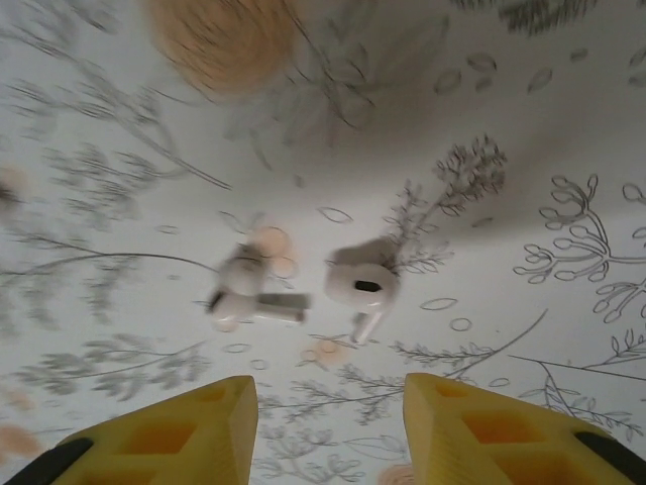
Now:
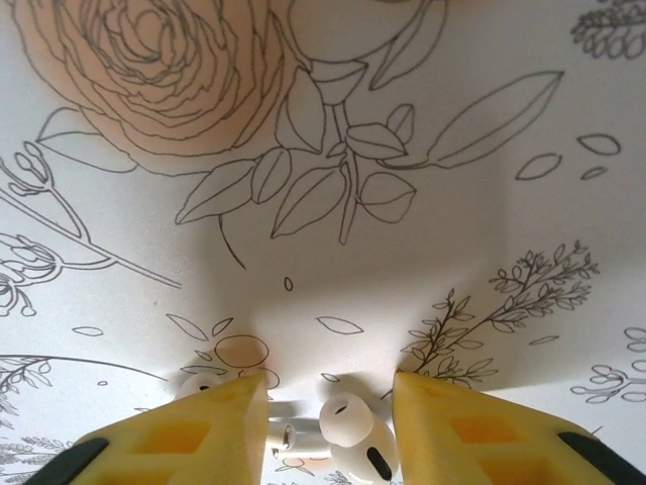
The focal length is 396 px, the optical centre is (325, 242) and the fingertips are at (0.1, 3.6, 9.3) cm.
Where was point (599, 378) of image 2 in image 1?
[532, 257]
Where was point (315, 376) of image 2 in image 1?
[322, 262]
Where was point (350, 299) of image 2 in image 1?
[341, 193]
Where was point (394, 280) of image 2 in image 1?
[367, 174]
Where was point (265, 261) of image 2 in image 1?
[284, 164]
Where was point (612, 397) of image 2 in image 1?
[547, 276]
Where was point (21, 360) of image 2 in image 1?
[123, 258]
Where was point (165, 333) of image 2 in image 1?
[218, 229]
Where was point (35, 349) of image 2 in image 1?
[133, 247]
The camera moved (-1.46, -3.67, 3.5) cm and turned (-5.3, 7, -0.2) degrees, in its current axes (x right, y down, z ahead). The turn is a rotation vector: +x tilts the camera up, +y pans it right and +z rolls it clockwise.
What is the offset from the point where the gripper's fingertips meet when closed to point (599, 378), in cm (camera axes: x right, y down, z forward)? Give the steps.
In image 1: (532, 257)
Lens distortion: small
With the camera's turn undone = (532, 257) rotated by (5.3, -7, 0.2) degrees = (474, 221)
Shift in y = 221 - 378 = -157 px
Pixels from centre = 221 - 242 = -21 px
Depth = (focal length · move down - pixels from centre · move ahead) / shift = (396 · (-3.67) - (-21) · 3.5) / (-157) = (-1453.32 - (-73.5)) / (-157) = -1379.82 / (-157) = 8.8 cm
Right of the camera = (x - centre x) · depth / focal length = (599 - 325) · 8.8 / 396 = 6.1 cm
Down from the camera = (y - centre y) · depth / focal length = (378 - 242) · 8.8 / 396 = 3.0 cm
From the fingertips = (right, down, depth) - fingertips = (6.1, 3.0, 8.8) - (0.1, 3.6, 9.3) = (6.0, -0.6, -0.5) cm
Would the fingertips close on that exact spot? no
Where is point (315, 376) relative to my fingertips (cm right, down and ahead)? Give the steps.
In image 1: (322, 262)
Lens distortion: small
With the camera's turn undone = (322, 262) rotated by (5.3, -7, 0.2) degrees = (273, 225)
Shift in y = 225 - 376 = -151 px
Pixels from centre = 225 - 242 = -17 px
Depth = (focal length · move down - pixels from centre · move ahead) / shift = (396 · (-3.67) - (-17) · 3.5) / (-151) = (-1453.32 - (-59.5)) / (-151) = -1393.82 / (-151) = 9.2 cm
Right of the camera = (x - centre x) · depth / focal length = (315 - 325) · 9.2 / 396 = -0.2 cm
Down from the camera = (y - centre y) · depth / focal length = (376 - 242) · 9.2 / 396 = 3.1 cm
From the fingertips = (right, down, depth) - fingertips = (-0.2, 3.1, 9.2) - (0.1, 3.6, 9.3) = (-0.3, -0.5, -0.1) cm
Would the fingertips close on that exact spot? yes
